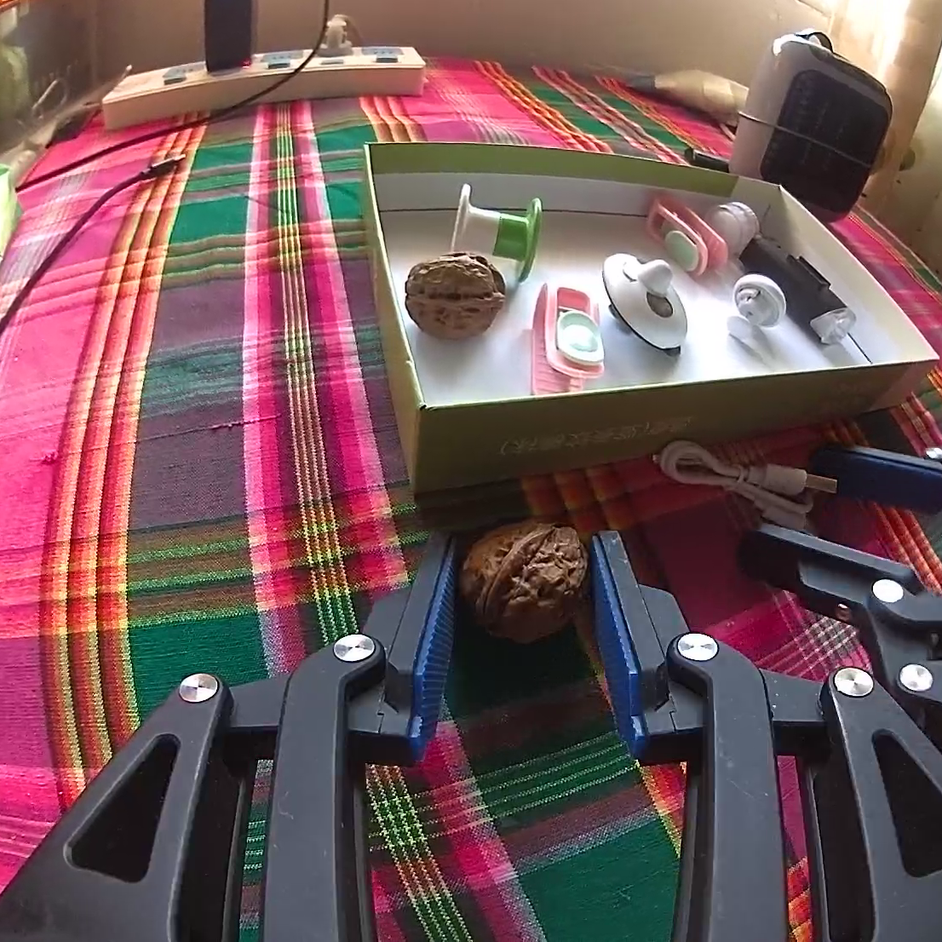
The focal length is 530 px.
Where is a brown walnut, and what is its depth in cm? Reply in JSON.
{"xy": [525, 581], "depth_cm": 10.4}
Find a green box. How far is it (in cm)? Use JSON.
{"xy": [657, 432], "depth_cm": 14.8}
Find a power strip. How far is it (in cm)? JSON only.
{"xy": [267, 78], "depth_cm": 28.5}
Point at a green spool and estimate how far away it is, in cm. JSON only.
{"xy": [506, 232], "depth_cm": 18.3}
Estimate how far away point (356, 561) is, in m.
0.122
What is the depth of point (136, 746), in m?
0.048
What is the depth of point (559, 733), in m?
0.106
